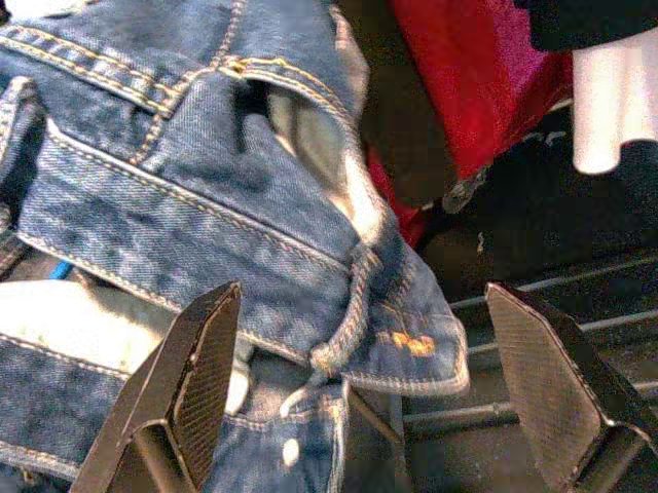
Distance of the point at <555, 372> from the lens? Around 80 millimetres.
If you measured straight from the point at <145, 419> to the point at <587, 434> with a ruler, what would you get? Close to 74 millimetres.
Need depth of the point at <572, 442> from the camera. The depth is 75 millimetres.
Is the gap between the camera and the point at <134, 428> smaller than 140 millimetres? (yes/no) Yes.
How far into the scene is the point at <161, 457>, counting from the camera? Depth: 68 millimetres.
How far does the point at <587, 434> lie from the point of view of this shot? It's roughly 71 millimetres from the lens.
